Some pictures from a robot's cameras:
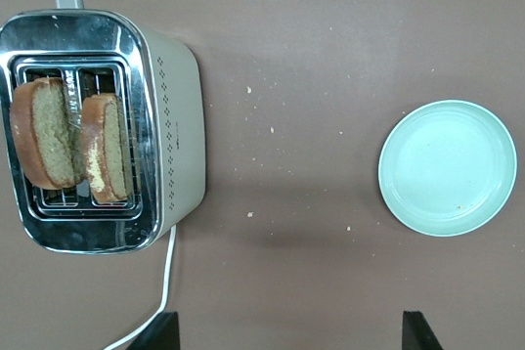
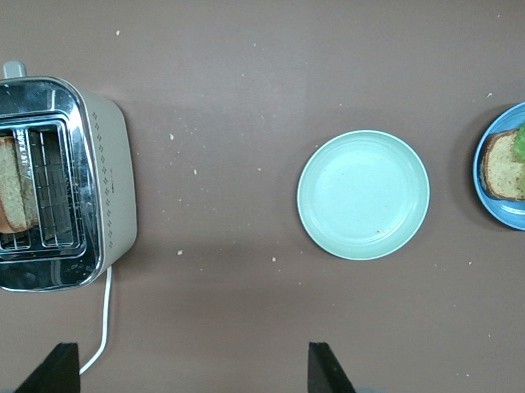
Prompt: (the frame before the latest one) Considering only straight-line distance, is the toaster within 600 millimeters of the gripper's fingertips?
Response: Yes

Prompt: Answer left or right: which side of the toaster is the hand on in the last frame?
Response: Right

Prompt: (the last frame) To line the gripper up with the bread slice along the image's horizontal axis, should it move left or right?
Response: Left

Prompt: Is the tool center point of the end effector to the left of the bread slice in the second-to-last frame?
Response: No

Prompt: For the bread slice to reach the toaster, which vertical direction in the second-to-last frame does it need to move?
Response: Up

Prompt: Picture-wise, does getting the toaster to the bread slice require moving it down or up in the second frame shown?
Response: Down

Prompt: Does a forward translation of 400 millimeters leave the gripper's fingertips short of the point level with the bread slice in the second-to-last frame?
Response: No

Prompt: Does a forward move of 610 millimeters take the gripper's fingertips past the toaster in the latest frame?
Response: Yes

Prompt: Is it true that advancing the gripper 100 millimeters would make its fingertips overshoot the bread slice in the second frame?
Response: No

